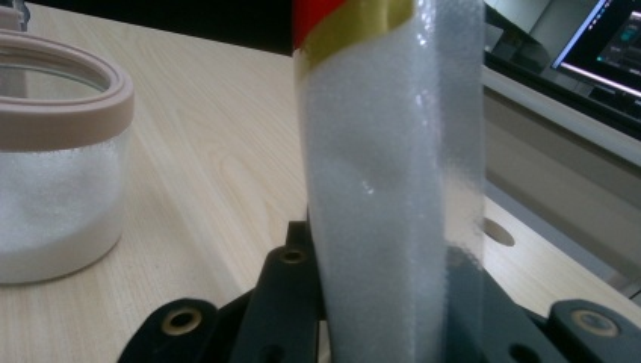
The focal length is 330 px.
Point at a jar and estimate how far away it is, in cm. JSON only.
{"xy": [52, 165], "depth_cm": 12.6}
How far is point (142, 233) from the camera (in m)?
0.20
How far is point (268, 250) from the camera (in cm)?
23.0
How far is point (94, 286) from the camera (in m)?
0.17
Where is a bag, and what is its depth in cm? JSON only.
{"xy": [393, 188], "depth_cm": 5.6}
